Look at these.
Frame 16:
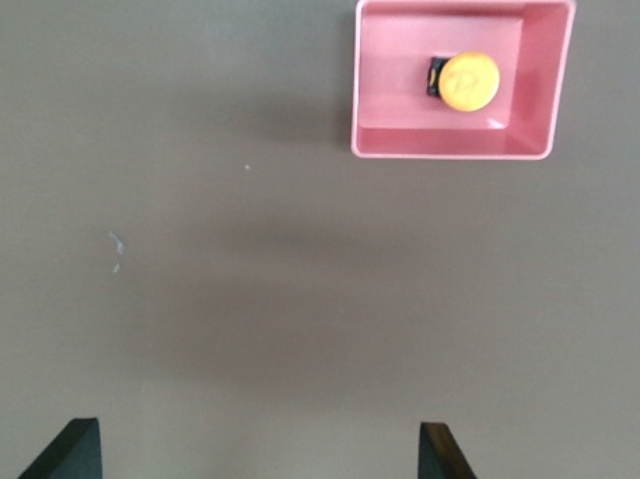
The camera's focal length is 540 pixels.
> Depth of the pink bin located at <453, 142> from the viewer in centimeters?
42.9 cm
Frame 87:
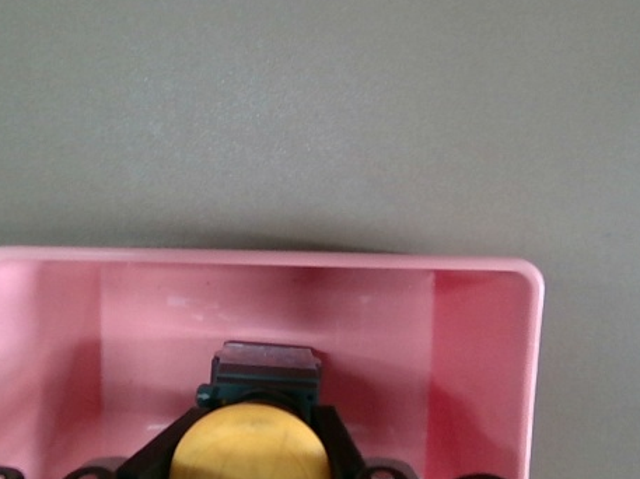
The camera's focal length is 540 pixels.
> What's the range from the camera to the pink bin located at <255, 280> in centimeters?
20.5 cm
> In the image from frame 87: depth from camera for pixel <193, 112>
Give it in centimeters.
19.9 cm
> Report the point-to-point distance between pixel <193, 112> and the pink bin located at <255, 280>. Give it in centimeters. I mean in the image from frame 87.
6.7 cm
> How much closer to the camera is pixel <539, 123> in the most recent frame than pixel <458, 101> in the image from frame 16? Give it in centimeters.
16.1 cm
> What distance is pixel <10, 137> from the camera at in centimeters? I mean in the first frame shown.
45.7 cm
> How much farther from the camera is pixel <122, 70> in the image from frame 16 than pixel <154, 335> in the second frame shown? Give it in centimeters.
23.4 cm
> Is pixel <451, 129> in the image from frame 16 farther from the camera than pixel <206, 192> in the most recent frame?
yes
